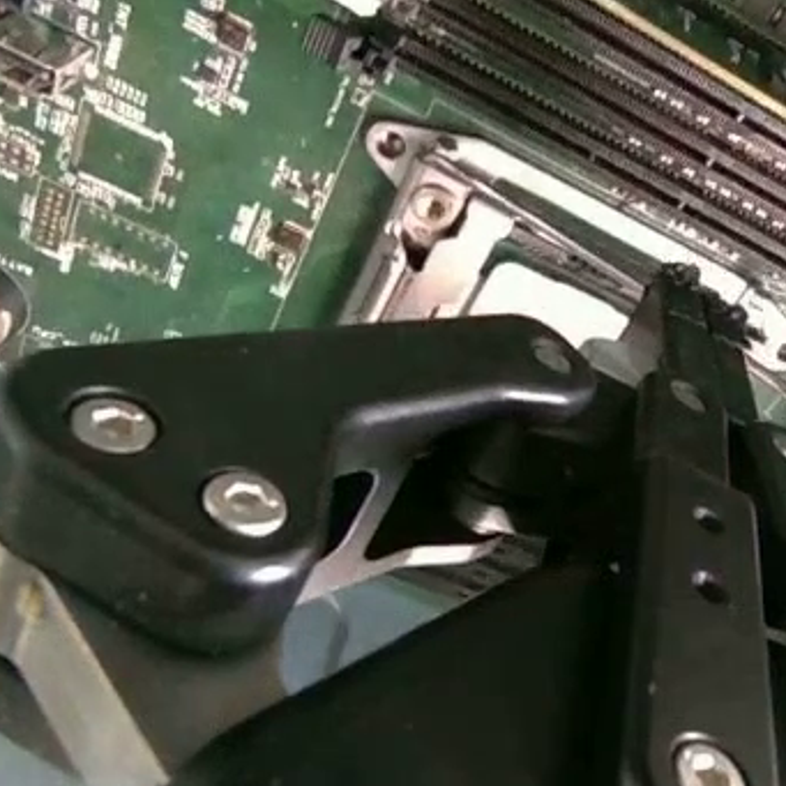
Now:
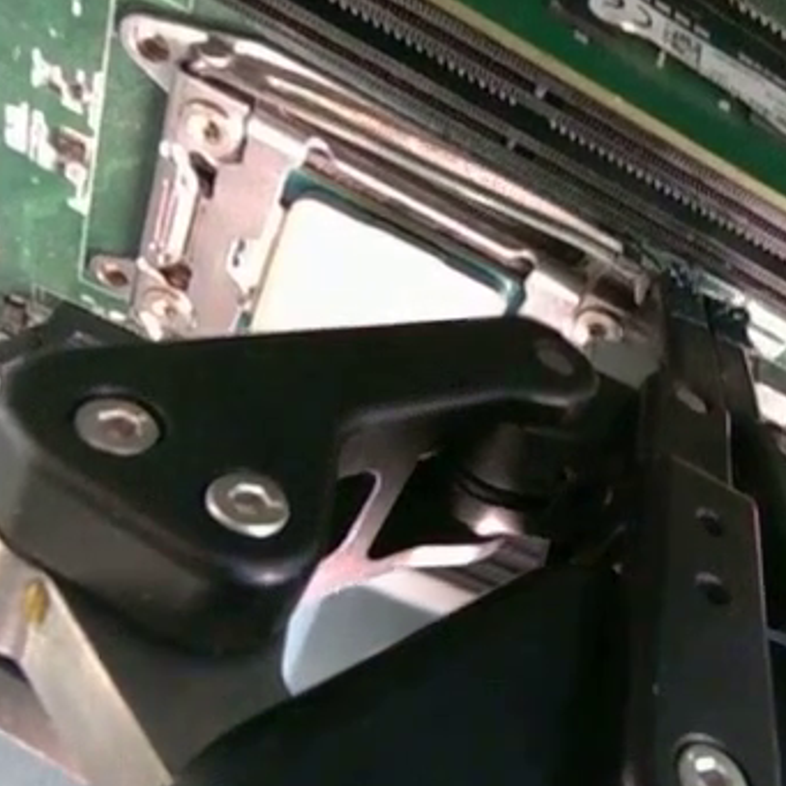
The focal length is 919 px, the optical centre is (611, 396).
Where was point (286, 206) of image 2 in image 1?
[485, 273]
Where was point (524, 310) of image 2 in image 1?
hidden
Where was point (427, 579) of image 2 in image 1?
hidden
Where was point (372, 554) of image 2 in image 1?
on the gripper
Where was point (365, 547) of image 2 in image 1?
on the gripper
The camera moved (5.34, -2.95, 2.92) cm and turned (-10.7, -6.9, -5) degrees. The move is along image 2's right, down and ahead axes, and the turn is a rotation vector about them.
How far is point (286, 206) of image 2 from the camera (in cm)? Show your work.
In image 1: (485, 273)
Lens distortion: small
With the camera's turn undone = (485, 273) rotated by (10.7, 6.9, 5) degrees = (613, 87)
Disparity in x = 613 − 286 = 327 px
Pixels from centre = 613 − 611 = 2 px
Depth = (focal length × move right − pixels from centre × move ahead) ÷ disparity = (919 × 5.34 − 2 × 2.92) ÷ 327 = (4907.46 − 5.84) ÷ 327 = 4901.62 ÷ 327 = 15.0 cm
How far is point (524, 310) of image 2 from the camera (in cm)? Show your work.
In image 1: hidden, so can't triangulate
Depth ≈ 15.7 cm
